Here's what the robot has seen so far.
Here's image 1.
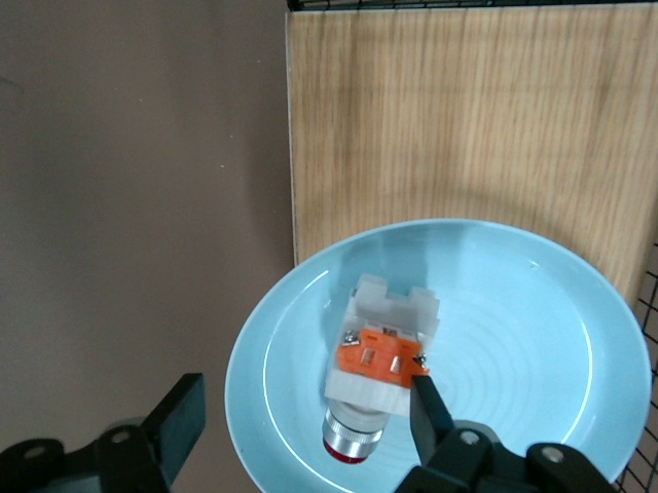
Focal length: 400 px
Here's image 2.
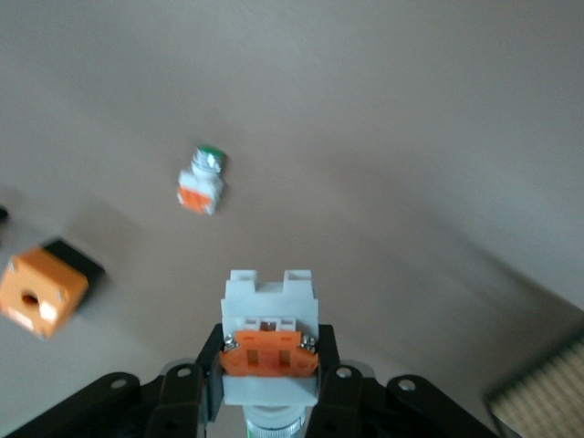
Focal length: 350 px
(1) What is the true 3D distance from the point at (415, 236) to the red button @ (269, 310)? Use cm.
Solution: Roughly 27.9 cm
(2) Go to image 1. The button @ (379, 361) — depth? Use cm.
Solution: Roughly 15.8 cm
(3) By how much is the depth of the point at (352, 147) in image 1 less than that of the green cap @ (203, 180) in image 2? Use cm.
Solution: 19.2 cm
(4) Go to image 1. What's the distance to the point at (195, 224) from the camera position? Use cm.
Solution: Roughly 33.5 cm
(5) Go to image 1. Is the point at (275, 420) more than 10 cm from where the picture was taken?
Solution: Yes
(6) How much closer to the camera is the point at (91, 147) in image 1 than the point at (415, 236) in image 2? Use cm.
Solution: 5.6 cm
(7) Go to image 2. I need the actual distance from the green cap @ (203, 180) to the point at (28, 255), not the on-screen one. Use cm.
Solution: Roughly 21.8 cm
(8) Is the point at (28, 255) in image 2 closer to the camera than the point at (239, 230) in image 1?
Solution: No
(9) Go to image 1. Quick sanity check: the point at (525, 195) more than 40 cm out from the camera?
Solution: No
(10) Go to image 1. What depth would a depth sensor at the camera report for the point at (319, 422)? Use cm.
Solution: Roughly 20.4 cm
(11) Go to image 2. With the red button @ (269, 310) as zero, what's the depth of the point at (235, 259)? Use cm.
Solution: Roughly 27.6 cm
